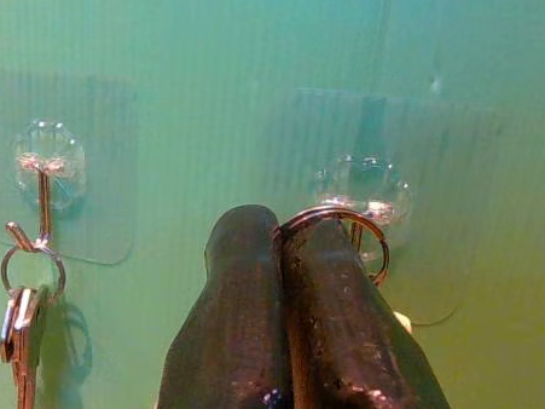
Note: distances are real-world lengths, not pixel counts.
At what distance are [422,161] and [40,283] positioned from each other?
0.425ft

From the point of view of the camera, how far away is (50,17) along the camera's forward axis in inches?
5.38

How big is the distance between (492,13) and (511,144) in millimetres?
31

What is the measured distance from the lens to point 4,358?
14.5cm

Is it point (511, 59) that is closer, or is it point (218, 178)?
point (511, 59)

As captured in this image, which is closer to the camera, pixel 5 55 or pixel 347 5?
pixel 347 5

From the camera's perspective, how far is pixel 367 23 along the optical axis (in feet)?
0.391

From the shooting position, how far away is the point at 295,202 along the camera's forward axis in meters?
0.135

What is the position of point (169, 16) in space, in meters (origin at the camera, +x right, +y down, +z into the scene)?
(-0.028, -0.051, 0.129)

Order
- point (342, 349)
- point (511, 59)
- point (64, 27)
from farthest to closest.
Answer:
point (64, 27) → point (511, 59) → point (342, 349)

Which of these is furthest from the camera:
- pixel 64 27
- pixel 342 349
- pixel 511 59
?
pixel 64 27

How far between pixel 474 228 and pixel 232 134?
0.068 metres

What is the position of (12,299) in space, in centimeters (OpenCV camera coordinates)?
(-8.1, 2.9, 14.4)

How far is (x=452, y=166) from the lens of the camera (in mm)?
123

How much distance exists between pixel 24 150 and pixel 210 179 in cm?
6.4

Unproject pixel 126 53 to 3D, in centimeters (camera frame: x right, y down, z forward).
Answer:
(-4.2, -4.3, 13.5)

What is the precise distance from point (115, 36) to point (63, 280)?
0.078m

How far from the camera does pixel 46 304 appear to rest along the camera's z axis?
6.36 inches

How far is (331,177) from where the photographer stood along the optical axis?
0.131 metres

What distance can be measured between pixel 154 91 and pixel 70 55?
0.029 metres

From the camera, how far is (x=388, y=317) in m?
0.068

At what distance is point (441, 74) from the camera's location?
11.9 cm

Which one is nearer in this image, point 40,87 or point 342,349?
point 342,349
